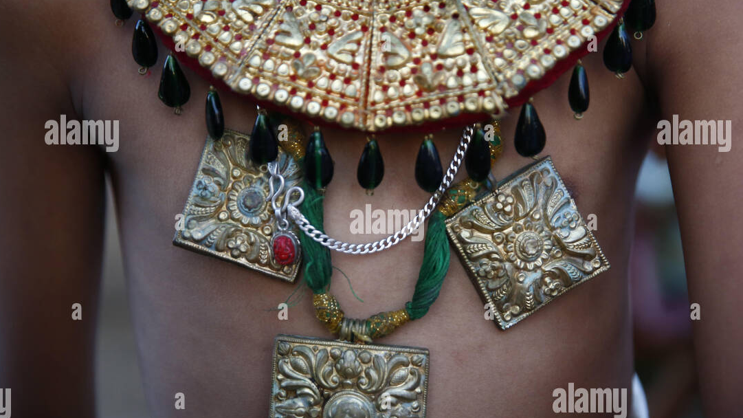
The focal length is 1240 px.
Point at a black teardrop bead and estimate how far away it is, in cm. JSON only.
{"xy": [318, 161], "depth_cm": 53.5}
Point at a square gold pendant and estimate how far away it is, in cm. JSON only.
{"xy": [524, 243], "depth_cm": 55.2}
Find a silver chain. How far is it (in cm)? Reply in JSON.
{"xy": [405, 227], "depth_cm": 55.1}
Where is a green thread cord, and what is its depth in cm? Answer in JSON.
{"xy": [325, 268], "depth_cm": 54.7}
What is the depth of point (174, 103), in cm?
55.7
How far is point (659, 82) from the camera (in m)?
0.56
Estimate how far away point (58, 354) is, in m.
0.65
